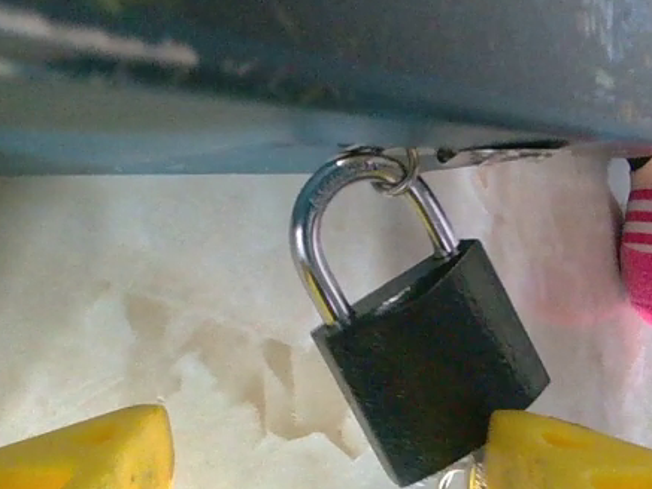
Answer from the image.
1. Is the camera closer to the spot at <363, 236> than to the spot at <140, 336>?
Nope
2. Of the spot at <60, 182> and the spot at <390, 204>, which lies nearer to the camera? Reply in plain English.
The nearer one is the spot at <60, 182>.
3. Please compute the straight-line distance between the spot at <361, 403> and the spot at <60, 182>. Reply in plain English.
Close to 2.5 inches.
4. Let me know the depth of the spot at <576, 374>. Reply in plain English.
Somewhere near 11.2 inches.
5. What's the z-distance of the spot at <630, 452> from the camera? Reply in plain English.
3.0 inches, roughly.
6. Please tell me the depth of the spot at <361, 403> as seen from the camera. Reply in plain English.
3.9 inches, roughly.
